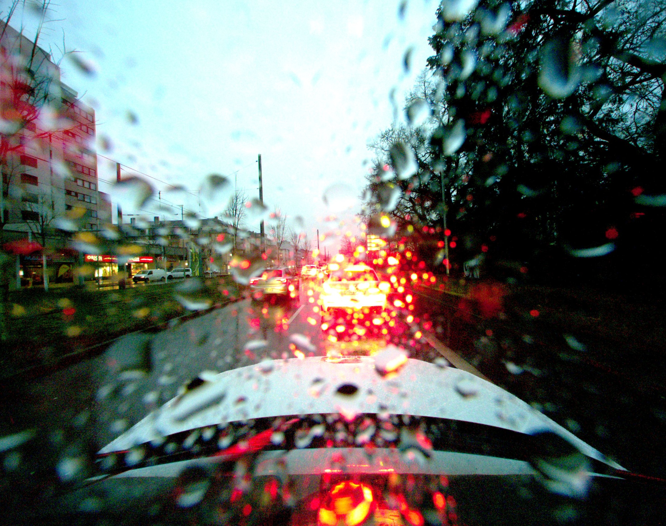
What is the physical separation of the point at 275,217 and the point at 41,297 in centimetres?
1625

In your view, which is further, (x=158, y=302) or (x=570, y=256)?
(x=158, y=302)

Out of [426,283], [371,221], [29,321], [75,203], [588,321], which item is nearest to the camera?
[588,321]

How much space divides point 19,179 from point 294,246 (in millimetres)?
30072

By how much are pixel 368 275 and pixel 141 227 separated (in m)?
35.9

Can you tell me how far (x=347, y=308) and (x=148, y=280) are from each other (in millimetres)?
44507

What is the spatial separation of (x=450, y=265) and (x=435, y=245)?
2.51 meters

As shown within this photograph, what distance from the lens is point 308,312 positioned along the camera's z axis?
6.27m

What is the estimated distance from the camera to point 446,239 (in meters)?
13.8

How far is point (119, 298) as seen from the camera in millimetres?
12036

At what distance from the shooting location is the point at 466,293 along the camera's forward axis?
29.7 ft

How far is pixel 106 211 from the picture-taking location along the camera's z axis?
61755mm

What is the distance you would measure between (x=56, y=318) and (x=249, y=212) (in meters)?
8.98

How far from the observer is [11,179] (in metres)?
4.52

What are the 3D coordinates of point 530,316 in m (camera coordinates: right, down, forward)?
(4.67, 1.30, 6.04)

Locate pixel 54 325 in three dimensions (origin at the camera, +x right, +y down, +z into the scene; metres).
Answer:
(-7.40, 1.65, 6.50)

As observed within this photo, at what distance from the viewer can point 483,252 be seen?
13.0 metres

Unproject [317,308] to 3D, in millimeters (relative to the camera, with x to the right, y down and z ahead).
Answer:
(-521, 1195, 6399)

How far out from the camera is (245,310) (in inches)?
330

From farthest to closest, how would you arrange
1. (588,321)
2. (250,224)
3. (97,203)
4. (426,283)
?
(97,203) > (250,224) > (426,283) > (588,321)

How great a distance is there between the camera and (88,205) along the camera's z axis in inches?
1948

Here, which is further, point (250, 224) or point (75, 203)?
point (75, 203)

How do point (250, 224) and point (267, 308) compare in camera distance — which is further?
point (250, 224)
